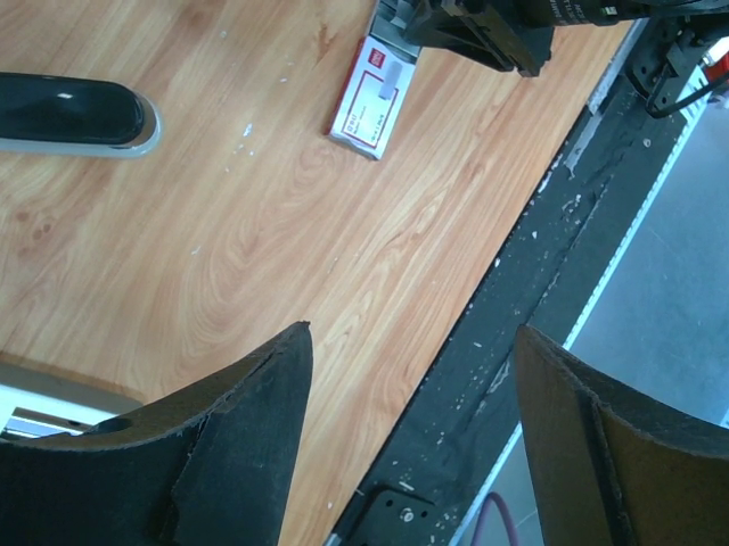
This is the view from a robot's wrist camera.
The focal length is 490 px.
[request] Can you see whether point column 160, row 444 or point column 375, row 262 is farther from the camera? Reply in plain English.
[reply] Point column 375, row 262, by depth.
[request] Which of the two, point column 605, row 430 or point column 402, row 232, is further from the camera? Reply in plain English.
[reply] It's point column 402, row 232.
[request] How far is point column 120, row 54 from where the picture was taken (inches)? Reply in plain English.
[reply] Depth: 10.9 inches.
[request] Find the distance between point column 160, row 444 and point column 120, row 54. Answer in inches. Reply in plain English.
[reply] Approximately 10.7 inches.
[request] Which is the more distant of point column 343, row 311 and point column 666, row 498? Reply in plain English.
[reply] Probably point column 343, row 311.
